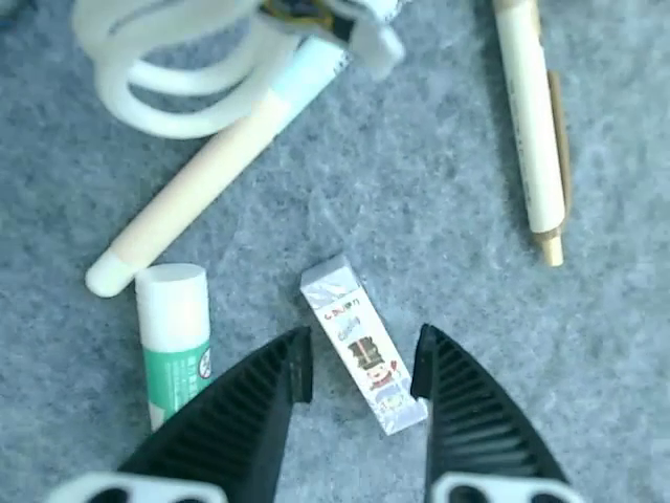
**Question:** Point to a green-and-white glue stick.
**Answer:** 173,333

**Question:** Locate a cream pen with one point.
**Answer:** 200,183

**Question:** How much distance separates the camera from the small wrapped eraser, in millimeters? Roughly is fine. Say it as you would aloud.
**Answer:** One hundred forty-seven millimetres.

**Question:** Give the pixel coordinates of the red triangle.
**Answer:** Red triangle not visible.

